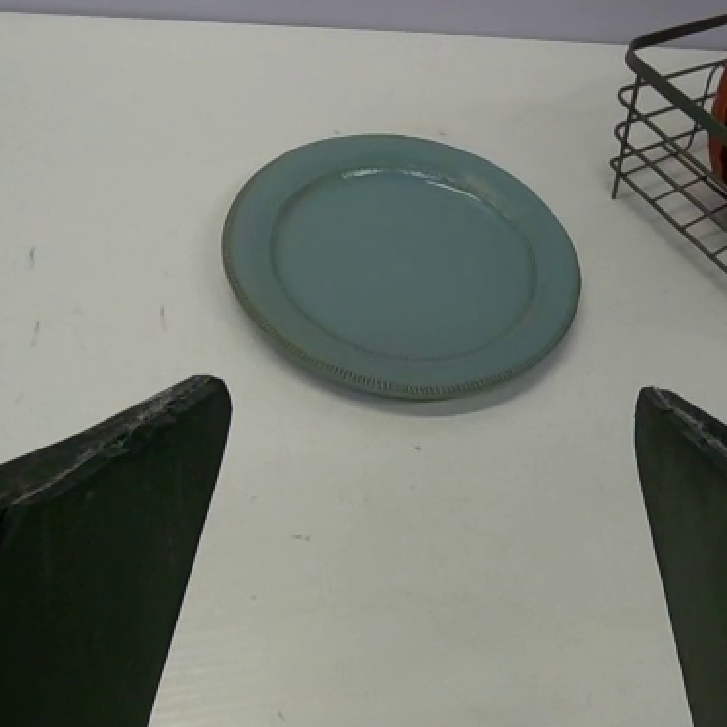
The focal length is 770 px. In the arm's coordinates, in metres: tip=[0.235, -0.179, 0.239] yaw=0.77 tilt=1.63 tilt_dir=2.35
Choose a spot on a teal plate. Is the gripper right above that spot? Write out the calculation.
Teal plate: at (403, 268)
Spot straight below the gripper: (313, 725)
Gap right in the picture ≈ 0.019 m
Gap up in the picture ≈ 0.256 m
Picture right, in the arm's axes = (cos(yaw), sin(yaw)) = (cos(0.77), sin(0.77)) = (0.718, 0.696)
Picture up, in the arm's axes = (-sin(yaw), cos(yaw)) = (-0.696, 0.718)
Move = gap right × picture right + gap up × picture up = 0.019 × (0.718, 0.696) + 0.256 × (-0.696, 0.718) = (-0.165, 0.197) m
New position = tip + move = (0.235, -0.179) + (-0.165, 0.197) = (0.070, 0.018) m
Length of the move = √((-0.165)² + 0.197²) = 0.257 m
Lined up (within 0.02 m)? 0.257 ≥ 0.02, so no
